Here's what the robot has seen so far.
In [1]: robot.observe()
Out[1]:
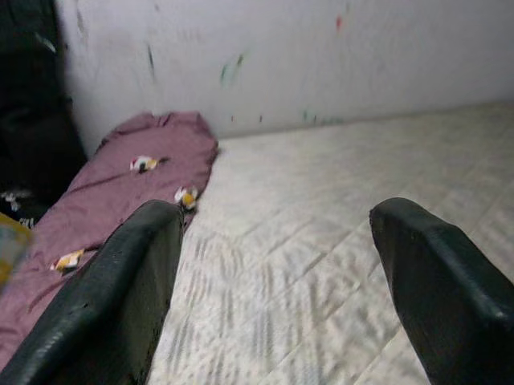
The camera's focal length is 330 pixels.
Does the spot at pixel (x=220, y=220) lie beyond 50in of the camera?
no
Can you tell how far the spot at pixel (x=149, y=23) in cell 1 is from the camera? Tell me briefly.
47.3in, roughly.
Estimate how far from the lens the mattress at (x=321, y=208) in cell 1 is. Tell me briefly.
About 32.2in.
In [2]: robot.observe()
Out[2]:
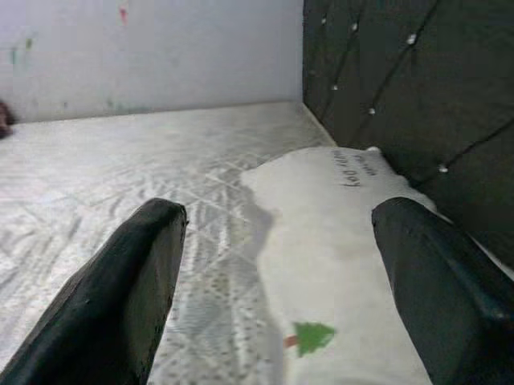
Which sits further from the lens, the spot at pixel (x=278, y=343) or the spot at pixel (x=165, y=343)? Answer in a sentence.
I think the spot at pixel (x=165, y=343).
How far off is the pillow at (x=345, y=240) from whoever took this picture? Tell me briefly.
Depth: 17.0in.
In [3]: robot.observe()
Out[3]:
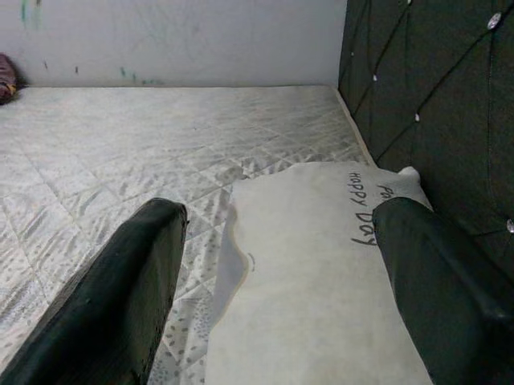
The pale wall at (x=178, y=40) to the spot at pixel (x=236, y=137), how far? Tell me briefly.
21.4in or so.
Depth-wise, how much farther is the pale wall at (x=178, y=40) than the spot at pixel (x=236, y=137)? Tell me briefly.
11.0in, approximately.
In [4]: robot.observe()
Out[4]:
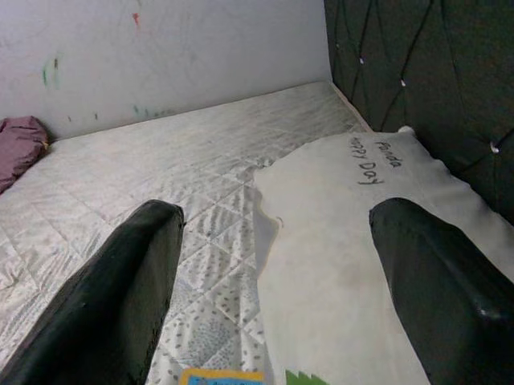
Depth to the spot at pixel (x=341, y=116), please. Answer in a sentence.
Its depth is about 39.9in.
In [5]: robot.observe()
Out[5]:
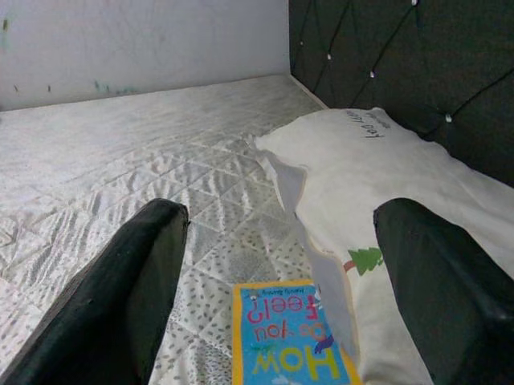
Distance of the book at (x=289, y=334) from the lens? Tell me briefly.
Looks like 18.4in.
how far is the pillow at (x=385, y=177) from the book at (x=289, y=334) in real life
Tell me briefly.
Around 10.6in.
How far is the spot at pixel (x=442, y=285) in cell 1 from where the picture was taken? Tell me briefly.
Roughly 2.7in.
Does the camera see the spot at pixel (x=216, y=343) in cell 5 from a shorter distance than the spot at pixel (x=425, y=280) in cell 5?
no
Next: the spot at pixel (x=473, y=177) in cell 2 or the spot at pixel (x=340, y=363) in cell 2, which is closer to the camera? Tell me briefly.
Going with the spot at pixel (x=340, y=363) in cell 2.
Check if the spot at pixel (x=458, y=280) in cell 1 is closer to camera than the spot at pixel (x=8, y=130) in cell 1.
yes
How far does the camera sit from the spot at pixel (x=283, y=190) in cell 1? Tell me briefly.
Around 36.5in.
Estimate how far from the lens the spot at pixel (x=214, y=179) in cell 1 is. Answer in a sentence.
That's 41.5in.
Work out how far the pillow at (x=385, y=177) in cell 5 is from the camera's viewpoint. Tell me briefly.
Close to 19.2in.
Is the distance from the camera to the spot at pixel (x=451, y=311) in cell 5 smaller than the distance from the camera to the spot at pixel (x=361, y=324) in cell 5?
yes
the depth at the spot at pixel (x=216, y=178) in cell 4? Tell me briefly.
34.3in or so.
